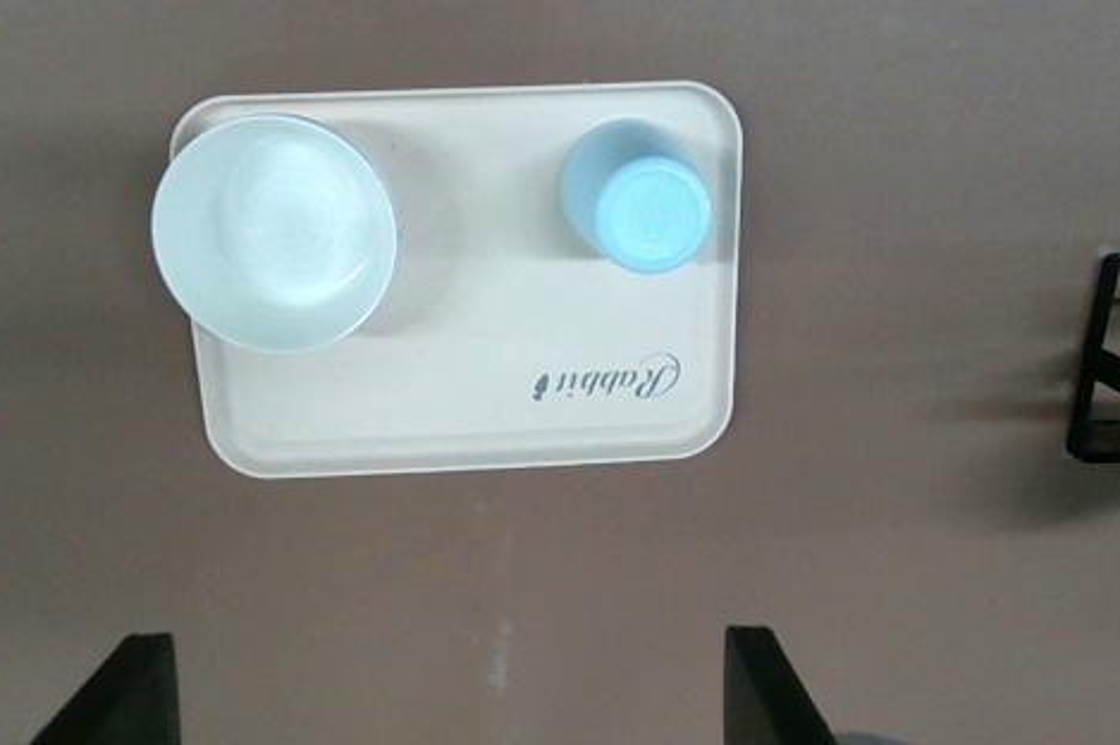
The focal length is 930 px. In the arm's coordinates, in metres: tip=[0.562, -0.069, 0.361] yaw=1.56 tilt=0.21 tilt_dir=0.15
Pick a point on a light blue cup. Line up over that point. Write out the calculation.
Light blue cup: at (636, 201)
Going straight down, the gripper lands at: (471, 217)
Error right in the picture ≈ 0.074 m
Error up in the picture ≈ 0.027 m
Picture right, in the arm's axes = (cos(yaw), sin(yaw)) = (cos(1.56), sin(1.56)) = (0.011, 1.000)
Picture up, in the arm's axes = (-sin(yaw), cos(yaw)) = (-1.000, 0.011)
Move = error right * picture right + error up * picture up = 0.074 * (0.011, 1.000) + 0.027 * (-1.000, 0.011) = (-0.026, 0.074) m
Goal = tip + move = (0.562, -0.069) + (-0.026, 0.074) = (0.536, 0.005) m
Distance to move = sqrt((-0.026)^2 + 0.074^2) = 0.078 m
Lined up before moving (within 0.02 m)? 0.078 >= 0.02, so no
